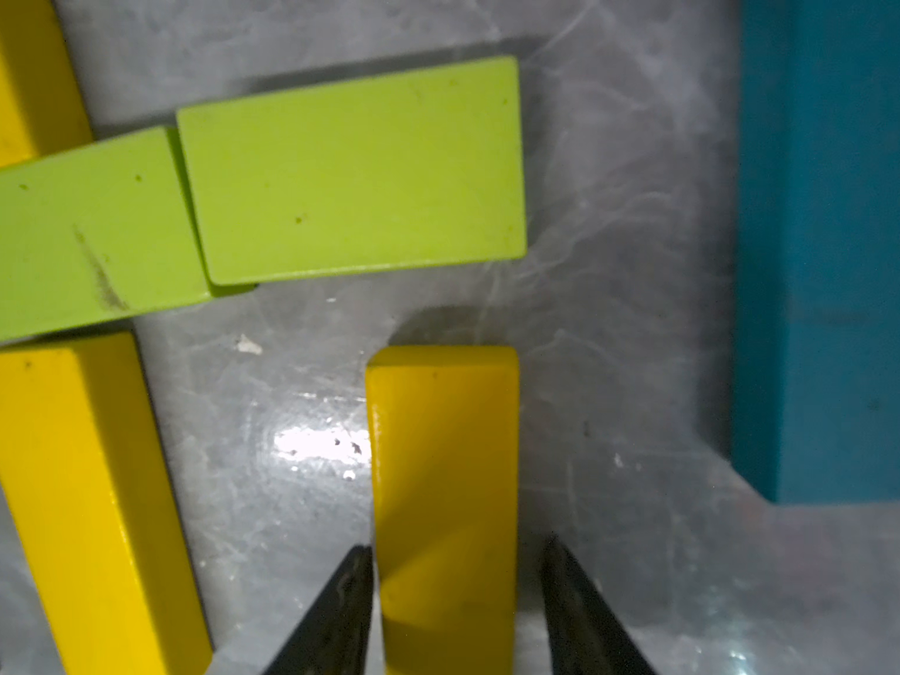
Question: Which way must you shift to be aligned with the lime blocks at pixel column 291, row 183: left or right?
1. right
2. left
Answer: 2

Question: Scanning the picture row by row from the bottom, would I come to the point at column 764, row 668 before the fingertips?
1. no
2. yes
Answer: 2

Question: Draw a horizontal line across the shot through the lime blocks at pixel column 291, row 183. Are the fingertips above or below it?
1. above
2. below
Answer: 2

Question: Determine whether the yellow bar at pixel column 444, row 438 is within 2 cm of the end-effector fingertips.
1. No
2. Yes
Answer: 1

